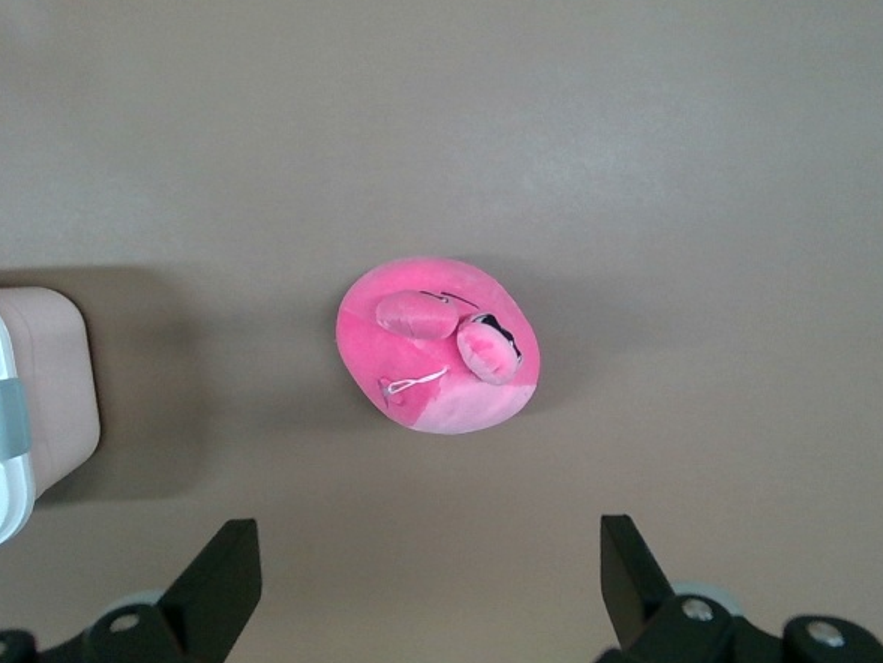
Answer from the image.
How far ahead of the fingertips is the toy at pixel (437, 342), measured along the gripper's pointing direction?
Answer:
~0.276 meters
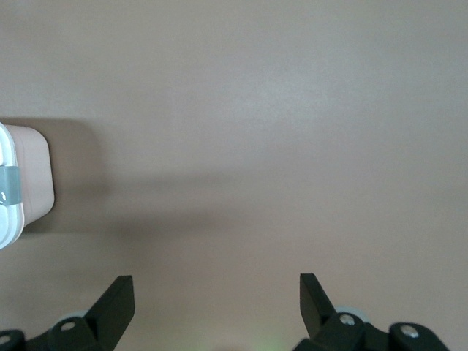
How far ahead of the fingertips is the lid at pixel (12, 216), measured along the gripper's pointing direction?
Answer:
~0.270 meters
